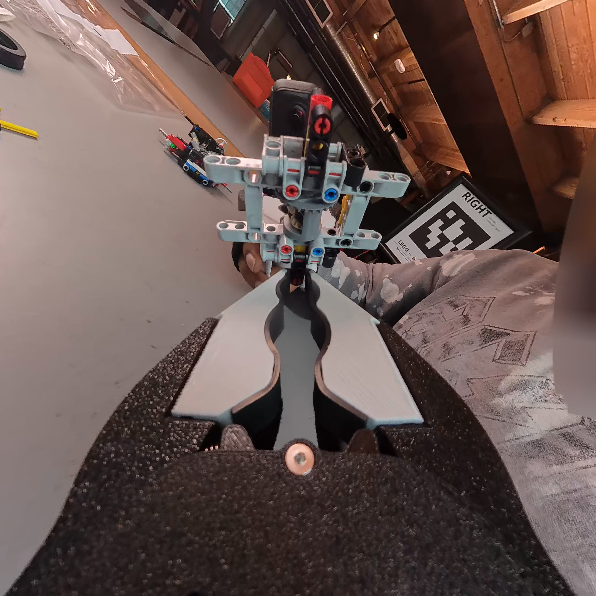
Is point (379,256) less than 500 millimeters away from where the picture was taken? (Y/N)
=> N
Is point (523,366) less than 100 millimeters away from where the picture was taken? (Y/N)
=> N
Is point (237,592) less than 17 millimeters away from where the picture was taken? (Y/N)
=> N
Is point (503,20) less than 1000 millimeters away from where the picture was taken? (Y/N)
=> N
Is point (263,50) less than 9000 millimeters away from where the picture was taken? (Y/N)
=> Y
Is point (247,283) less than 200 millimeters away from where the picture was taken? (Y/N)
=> N
